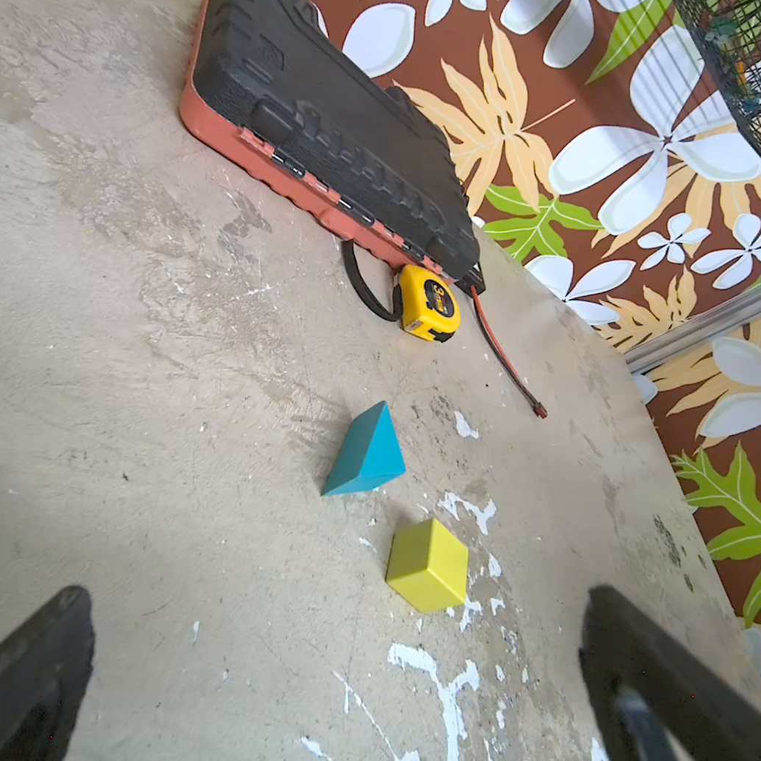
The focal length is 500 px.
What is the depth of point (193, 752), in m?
0.172
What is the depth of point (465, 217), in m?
0.448
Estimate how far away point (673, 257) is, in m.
0.760
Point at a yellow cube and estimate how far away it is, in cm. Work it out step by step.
Pixel: (427, 570)
Opposite edges: (388, 564), (467, 567)
Size in pixels = √((467 - 388)² + (567 - 564)²) = 79 px
Actual size ≈ 4.2 cm
Depth = focal length × actual size / size in pixels = 500 × 4.2 / 79 = 26.6 cm
